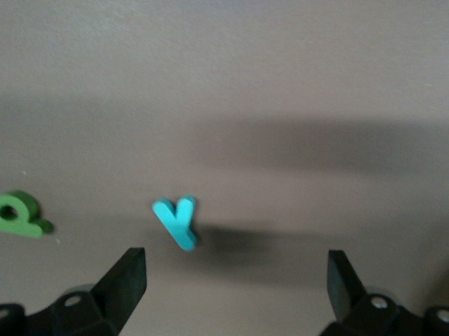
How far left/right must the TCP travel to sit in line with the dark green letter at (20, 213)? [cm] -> left 13.3 cm
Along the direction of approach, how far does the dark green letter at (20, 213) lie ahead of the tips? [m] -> 0.025 m
